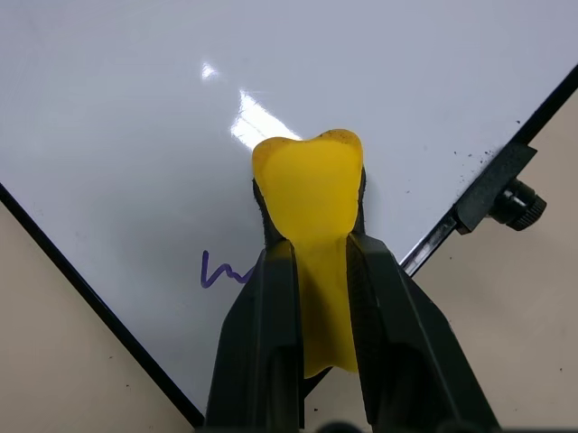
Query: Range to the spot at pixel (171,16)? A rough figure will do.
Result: roughly 15 centimetres
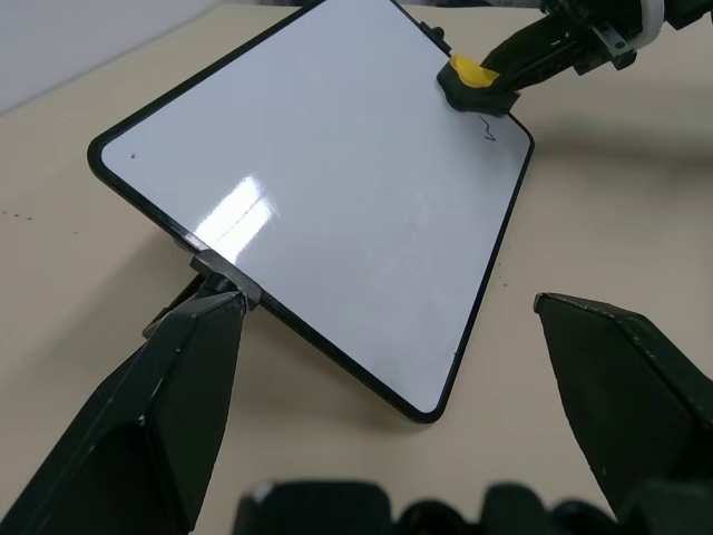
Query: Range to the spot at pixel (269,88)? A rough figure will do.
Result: roughly 24 centimetres
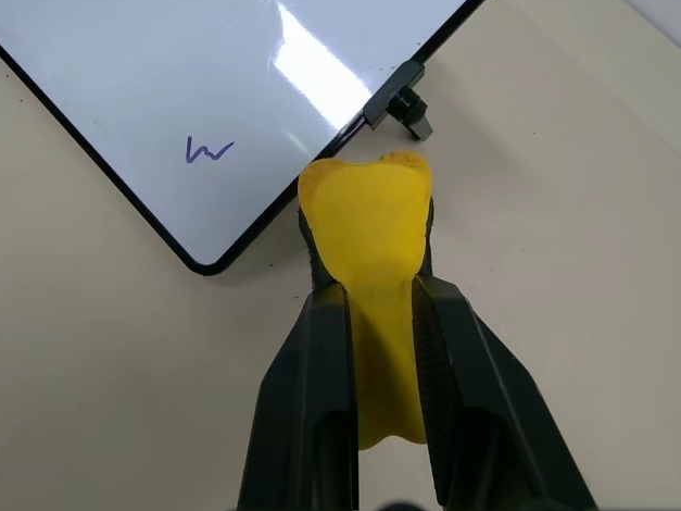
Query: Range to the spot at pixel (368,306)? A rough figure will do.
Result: roughly 9 centimetres
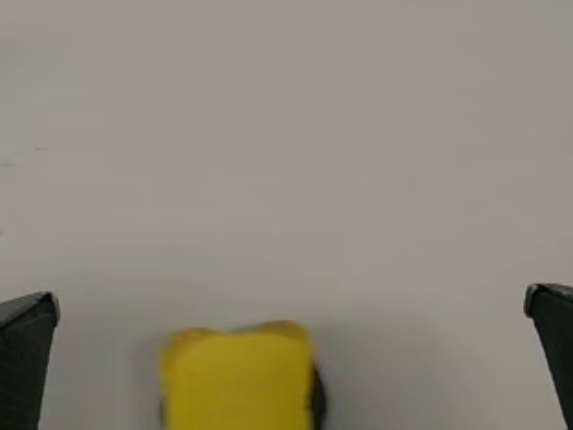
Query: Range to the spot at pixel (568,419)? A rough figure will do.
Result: roughly 10 centimetres
